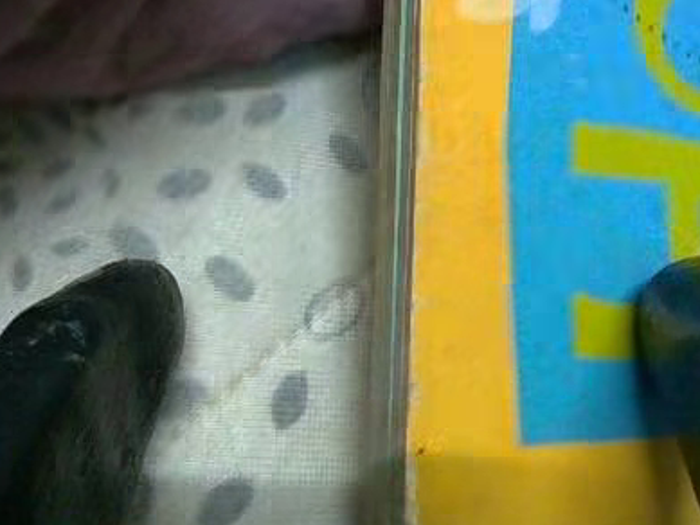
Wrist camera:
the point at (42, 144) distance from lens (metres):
0.12
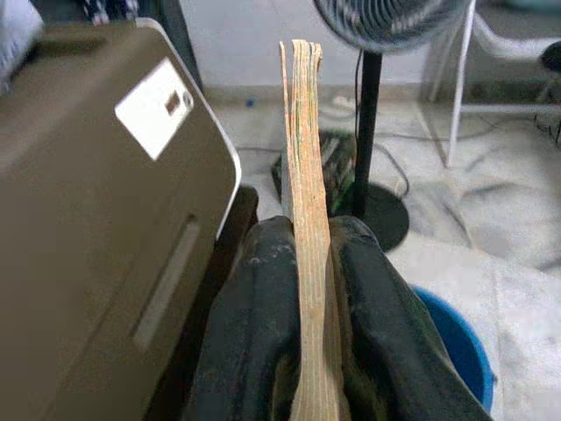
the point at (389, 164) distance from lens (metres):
1.15
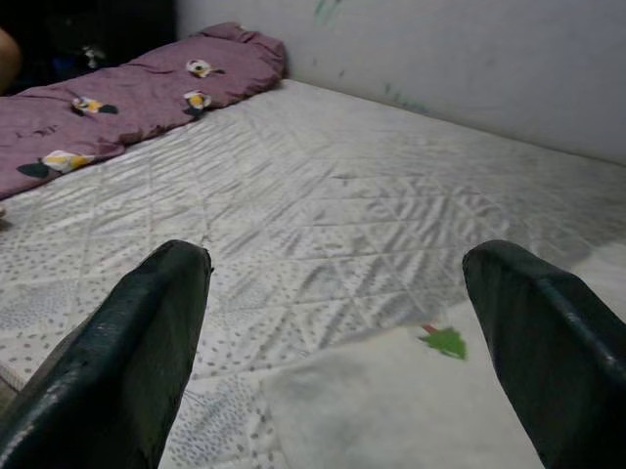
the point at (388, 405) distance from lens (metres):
0.36
